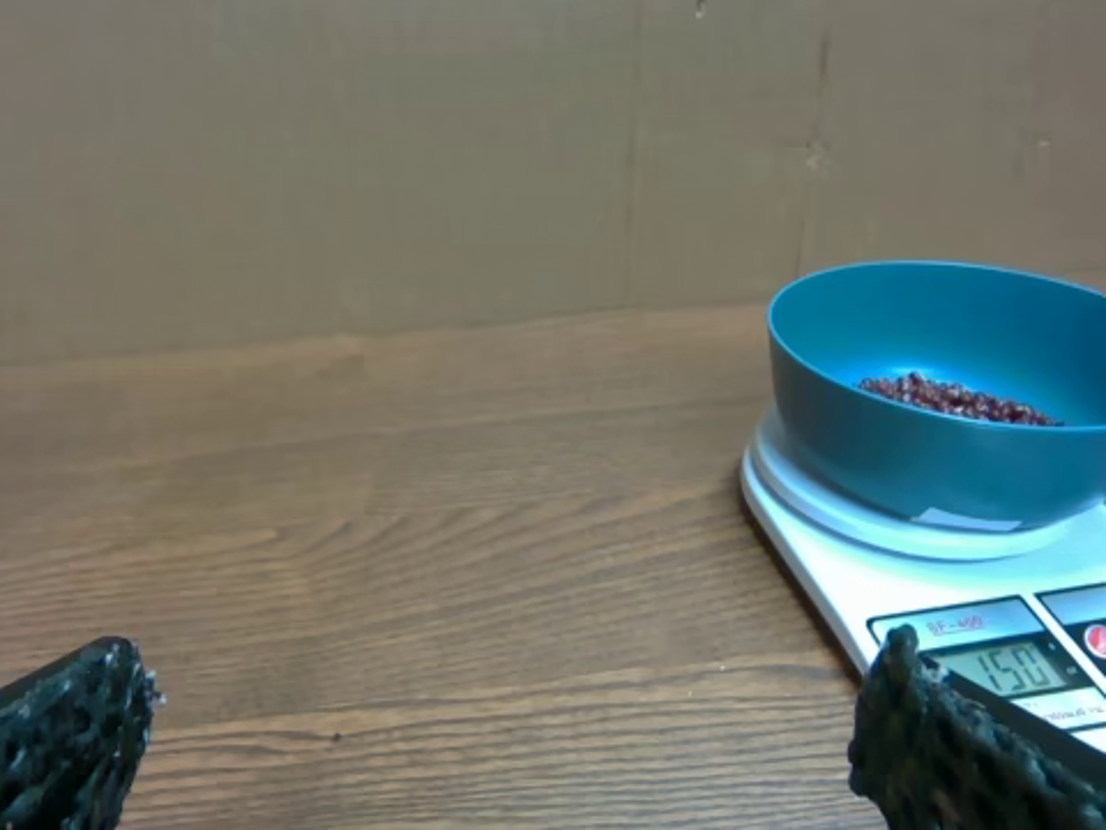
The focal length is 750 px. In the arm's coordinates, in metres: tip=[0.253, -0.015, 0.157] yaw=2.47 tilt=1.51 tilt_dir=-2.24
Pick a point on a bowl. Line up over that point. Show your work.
Bowl: at (1021, 335)
Going straight down, the gripper lands: below the image
Gap right in the image ≈ 0.257 m
Gap up in the image ≈ 0.284 m
Image right, in the arm's axes = (cos(yaw), sin(yaw)) = (cos(2.47), sin(2.47)) = (-0.783, 0.622)
Image up, in the arm's axes = (-sin(yaw), cos(yaw)) = (-0.622, -0.783)
Move = gap right · image right + gap up · image up = 0.257 · (-0.783, 0.622) + 0.284 · (-0.622, -0.783) = (-0.378, -0.063) m
Goal = tip + move = (0.253, -0.015) + (-0.378, -0.063) = (-0.125, -0.078) m
Length of the move = √((-0.378)² + (-0.063)²) = 0.383 m
Lined up to begin with (within 0.02 m)? 0.383 ≥ 0.02, so no
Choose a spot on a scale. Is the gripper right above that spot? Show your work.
Scale: at (1061, 609)
Going straight down, the gripper lands: below the image
Gap right in the image ≈ 0.212 m
Gap up in the image ≈ 0.151 m
Image right, in the arm's axes = (cos(yaw), sin(yaw)) = (cos(2.47), sin(2.47)) = (-0.783, 0.622)
Image up, in the arm's axes = (-sin(yaw), cos(yaw)) = (-0.622, -0.783)
Move = gap right · image right + gap up · image up = 0.212 · (-0.783, 0.622) + 0.151 · (-0.622, -0.783) = (-0.260, 0.014) m
Goal = tip + move = (0.253, -0.015) + (-0.260, 0.014) = (-0.007, -0.001) m
Length of the move = √((-0.260)² + 0.014²) = 0.260 m
Lined up (within 0.02 m)? 0.260 ≥ 0.02, so no
